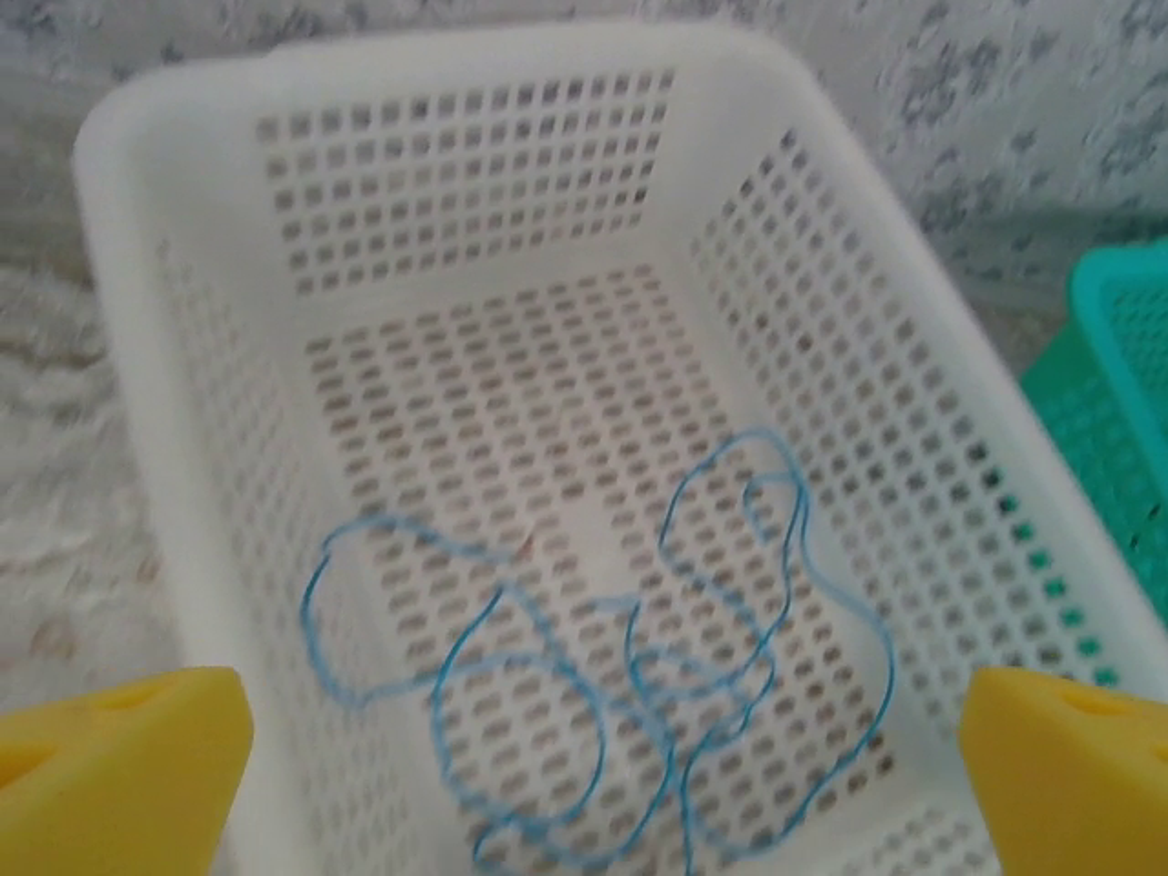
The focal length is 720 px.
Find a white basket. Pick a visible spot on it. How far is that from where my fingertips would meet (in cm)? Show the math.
Where the fingertips would meet: pixel (603, 708), depth ≈ 9.3 cm
White basket: pixel (440, 55), depth ≈ 24.6 cm
Forward = object depth - fingertip depth = 24.6 - 9.3 = 15.3 cm
Right of the fingertips ≈ -5.4 cm
Down from the fingertips ≈ -16.8 cm
Straight-line distance = √(forward² + right² + down²) = √(15.3² + (-5.4)² + (-16.8)²) = 23.4 cm
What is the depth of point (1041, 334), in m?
0.44
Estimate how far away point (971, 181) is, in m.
0.38
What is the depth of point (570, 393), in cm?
32.1
